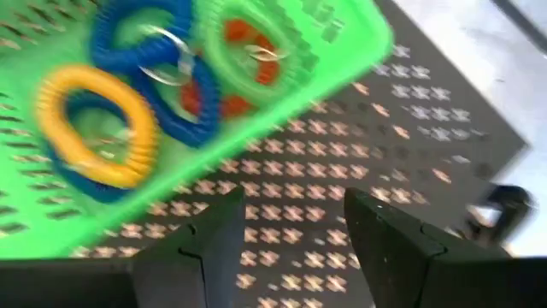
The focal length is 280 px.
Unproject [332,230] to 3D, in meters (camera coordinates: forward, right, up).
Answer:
(0.143, 0.031, -0.040)

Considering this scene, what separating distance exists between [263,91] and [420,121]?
91 millimetres

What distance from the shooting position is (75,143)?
0.121 meters

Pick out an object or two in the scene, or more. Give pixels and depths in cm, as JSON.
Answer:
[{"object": "green bin", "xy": [282, 85], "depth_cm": 12.8}, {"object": "dark perforated shelf", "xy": [410, 171], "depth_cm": 14.9}]

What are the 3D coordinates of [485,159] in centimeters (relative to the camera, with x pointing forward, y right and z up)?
(15.2, 11.8, -0.4)

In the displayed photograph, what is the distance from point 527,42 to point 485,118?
31.4 cm

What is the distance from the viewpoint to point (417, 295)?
0.207ft

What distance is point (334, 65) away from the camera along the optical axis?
11.7 cm

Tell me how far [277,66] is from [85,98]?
0.291 feet

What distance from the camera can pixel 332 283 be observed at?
140 mm

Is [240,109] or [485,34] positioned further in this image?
[485,34]

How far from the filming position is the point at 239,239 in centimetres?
9.1

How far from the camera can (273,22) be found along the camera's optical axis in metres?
0.128

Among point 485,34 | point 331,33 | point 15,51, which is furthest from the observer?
point 485,34

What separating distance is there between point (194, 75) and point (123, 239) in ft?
0.285

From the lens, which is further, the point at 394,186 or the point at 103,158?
the point at 394,186

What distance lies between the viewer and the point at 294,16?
12.2 cm

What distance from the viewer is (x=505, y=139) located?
0.506ft
